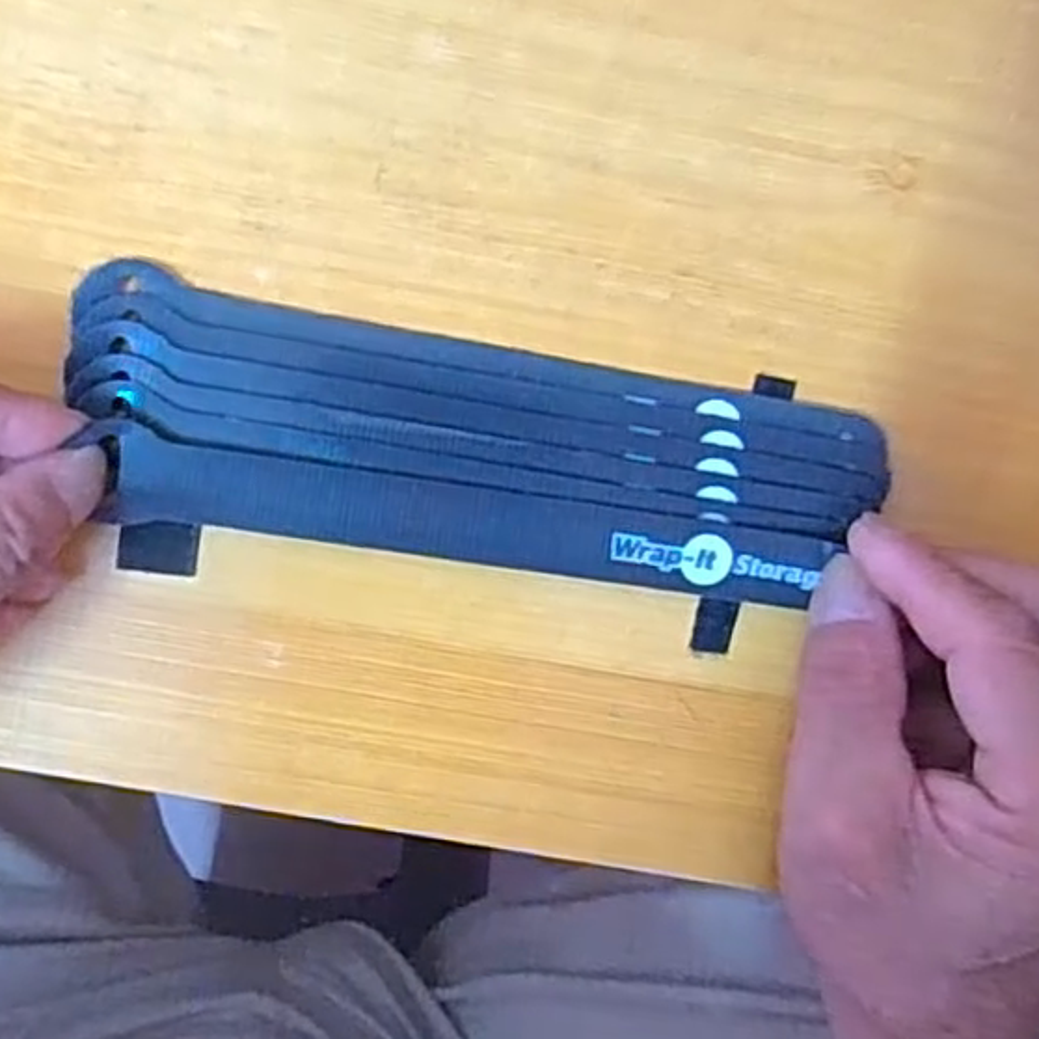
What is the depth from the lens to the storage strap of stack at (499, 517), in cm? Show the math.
Opposite edges: (110, 472), (824, 561)
True span across the view ≈ 17.7 cm
Span in pixels = √((824 − 110)² + (561 − 472)²) = 720 px
Focal length ≈ 1110 px
Depth = focal length × true span ÷ span in pixels = 1110 × 17.7 ÷ 720 = 27.3 cm
